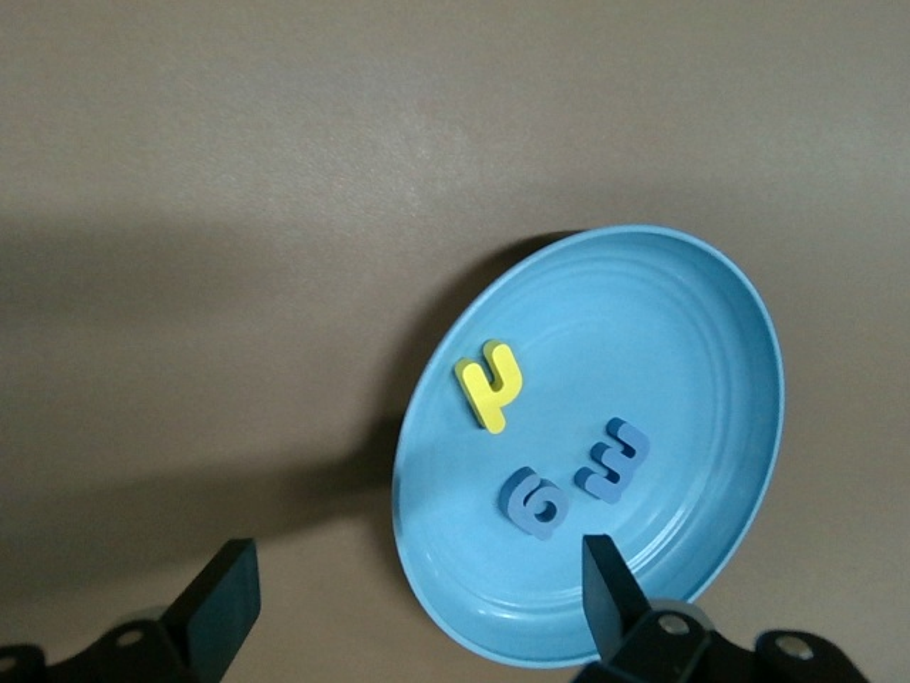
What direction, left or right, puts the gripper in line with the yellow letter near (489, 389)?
right

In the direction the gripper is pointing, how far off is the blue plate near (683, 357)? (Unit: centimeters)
10.5

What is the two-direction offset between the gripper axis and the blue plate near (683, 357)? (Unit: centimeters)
right 12.0, up 4.1

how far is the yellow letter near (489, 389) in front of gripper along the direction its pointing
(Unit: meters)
0.059

